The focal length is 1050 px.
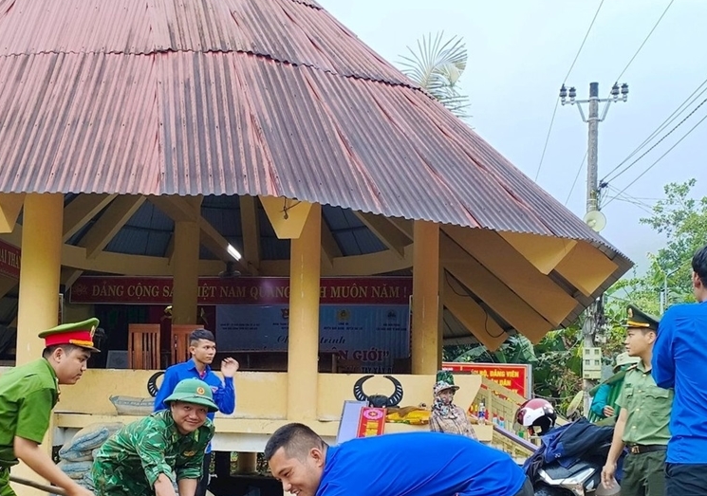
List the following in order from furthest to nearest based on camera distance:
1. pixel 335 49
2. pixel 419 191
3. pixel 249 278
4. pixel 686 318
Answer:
pixel 249 278 > pixel 335 49 > pixel 419 191 > pixel 686 318

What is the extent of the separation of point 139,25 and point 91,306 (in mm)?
6457

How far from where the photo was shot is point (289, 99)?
1173 cm

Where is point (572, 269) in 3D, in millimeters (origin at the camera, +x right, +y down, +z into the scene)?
(2705, 290, 13612)

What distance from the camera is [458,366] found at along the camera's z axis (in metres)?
15.9

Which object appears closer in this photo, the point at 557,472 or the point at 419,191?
the point at 557,472

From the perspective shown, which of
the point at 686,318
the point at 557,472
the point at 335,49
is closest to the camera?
the point at 686,318

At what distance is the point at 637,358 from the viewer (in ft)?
23.8

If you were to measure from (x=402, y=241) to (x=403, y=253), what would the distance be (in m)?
0.21

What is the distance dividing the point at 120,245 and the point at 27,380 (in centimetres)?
1395

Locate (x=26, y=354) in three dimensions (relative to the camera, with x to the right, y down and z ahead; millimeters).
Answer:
(-3366, 1083, 10528)

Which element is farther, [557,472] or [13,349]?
[13,349]

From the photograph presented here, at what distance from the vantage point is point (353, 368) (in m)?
15.8

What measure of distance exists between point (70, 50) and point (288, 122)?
2.73 meters

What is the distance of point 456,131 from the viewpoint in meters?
14.1

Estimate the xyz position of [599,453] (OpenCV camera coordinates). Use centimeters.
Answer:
(161, 136, 710)

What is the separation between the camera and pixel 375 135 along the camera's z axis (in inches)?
476

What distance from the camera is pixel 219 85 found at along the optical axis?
37.5 feet

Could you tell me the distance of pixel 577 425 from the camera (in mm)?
7117

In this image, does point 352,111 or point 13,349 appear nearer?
point 352,111

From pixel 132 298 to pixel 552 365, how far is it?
12.6m

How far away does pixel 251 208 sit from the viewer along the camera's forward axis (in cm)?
1698

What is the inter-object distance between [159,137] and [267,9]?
374cm
